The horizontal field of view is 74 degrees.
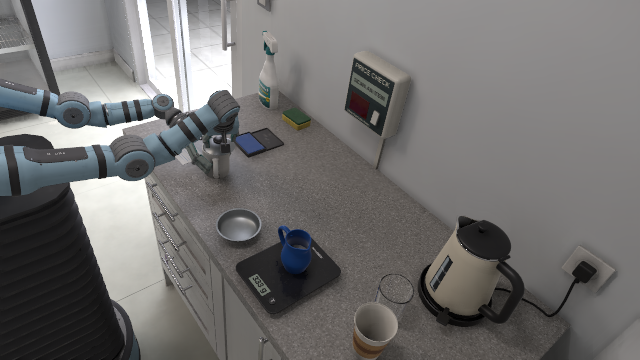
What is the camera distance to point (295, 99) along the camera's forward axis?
5.531 ft

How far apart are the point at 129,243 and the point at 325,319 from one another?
157.1 centimetres

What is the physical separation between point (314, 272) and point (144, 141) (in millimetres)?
507

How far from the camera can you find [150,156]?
3.137 ft

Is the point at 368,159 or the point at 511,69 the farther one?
the point at 368,159

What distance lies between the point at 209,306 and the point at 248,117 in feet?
2.25

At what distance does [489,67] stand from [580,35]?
0.665ft

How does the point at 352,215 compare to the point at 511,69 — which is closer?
the point at 511,69

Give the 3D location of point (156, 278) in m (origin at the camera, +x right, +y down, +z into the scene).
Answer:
(-0.788, 0.475, 2.069)

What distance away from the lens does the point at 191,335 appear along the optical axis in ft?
6.15

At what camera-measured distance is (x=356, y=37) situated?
1.31m

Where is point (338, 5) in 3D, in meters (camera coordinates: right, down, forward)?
(0.057, -0.537, 1.321)

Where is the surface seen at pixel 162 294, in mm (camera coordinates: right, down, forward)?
(-737, 536, 2007)

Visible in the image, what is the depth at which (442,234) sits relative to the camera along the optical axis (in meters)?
1.24

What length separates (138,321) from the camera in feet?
6.21

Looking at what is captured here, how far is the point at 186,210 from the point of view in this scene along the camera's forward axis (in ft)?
3.92

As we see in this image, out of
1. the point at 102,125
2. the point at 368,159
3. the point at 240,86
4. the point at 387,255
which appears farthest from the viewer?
the point at 240,86

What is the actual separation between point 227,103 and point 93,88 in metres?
2.76

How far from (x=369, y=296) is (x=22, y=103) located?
3.328ft

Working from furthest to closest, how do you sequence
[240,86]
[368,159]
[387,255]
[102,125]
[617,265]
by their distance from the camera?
[240,86], [368,159], [102,125], [387,255], [617,265]

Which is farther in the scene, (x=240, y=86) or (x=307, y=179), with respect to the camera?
(x=240, y=86)

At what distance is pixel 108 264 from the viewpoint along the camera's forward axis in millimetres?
2096

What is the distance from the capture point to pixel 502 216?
1111 millimetres
